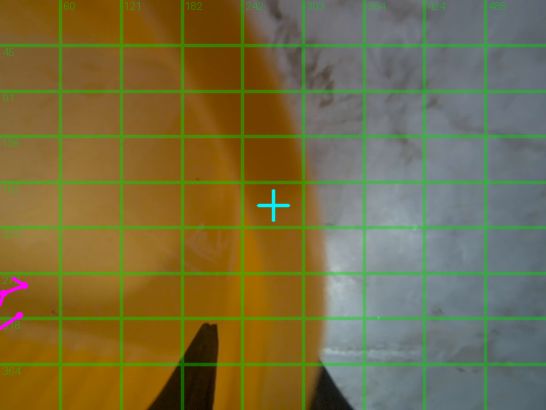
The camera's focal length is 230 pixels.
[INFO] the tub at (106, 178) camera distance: 8.3 centimetres.
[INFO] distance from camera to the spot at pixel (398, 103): 7.7 centimetres.
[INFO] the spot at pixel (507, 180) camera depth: 8.7 centimetres.
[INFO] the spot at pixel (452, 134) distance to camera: 8.1 centimetres.
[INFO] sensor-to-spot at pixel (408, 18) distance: 6.9 centimetres.
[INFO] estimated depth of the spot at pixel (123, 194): 8.5 centimetres.
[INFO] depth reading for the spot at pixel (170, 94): 7.4 centimetres.
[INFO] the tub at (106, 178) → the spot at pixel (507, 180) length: 14.5 centimetres.
